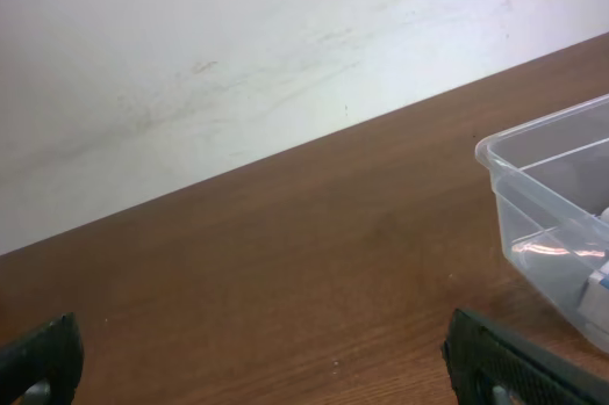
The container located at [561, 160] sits 293 mm from the gripper's fingertips.
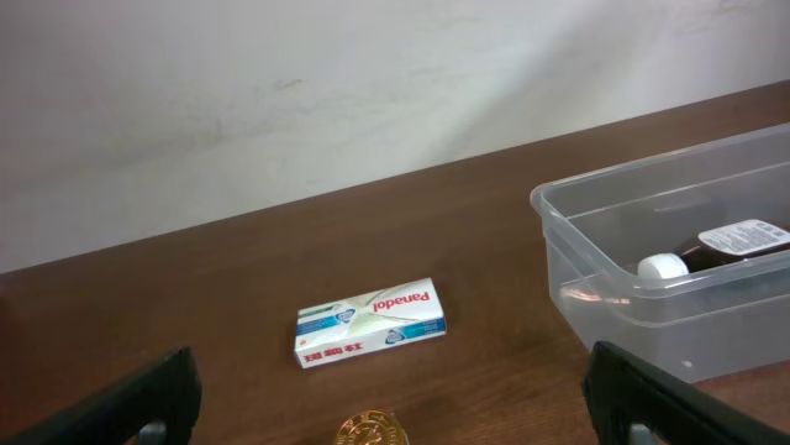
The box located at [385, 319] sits 235 mm from the gripper's fingertips.
